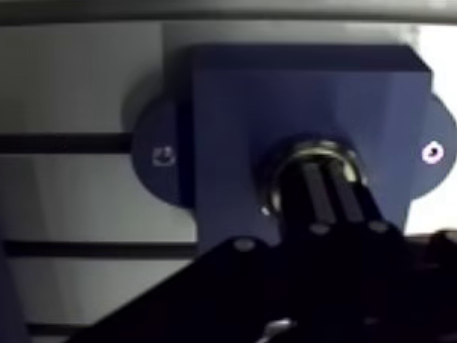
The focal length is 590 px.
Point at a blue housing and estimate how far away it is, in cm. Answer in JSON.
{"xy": [231, 113], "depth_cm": 17.7}
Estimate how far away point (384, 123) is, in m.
0.180
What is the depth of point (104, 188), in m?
0.218
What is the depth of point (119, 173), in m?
0.215
